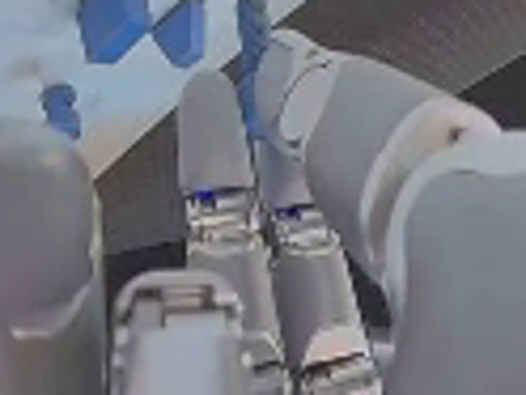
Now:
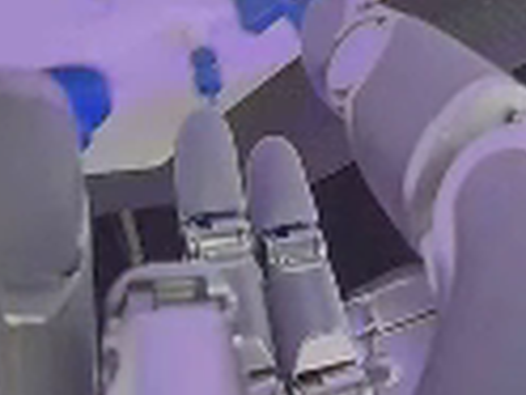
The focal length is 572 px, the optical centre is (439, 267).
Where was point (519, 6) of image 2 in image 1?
[459, 24]
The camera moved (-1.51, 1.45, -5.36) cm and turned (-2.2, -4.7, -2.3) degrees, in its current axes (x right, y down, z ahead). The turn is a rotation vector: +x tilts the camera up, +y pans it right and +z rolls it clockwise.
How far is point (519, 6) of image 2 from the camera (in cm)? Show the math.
Match in image 1: (459, 24)
Lens distortion: too large to triangulate
Estimated depth ≈ 47.4 cm
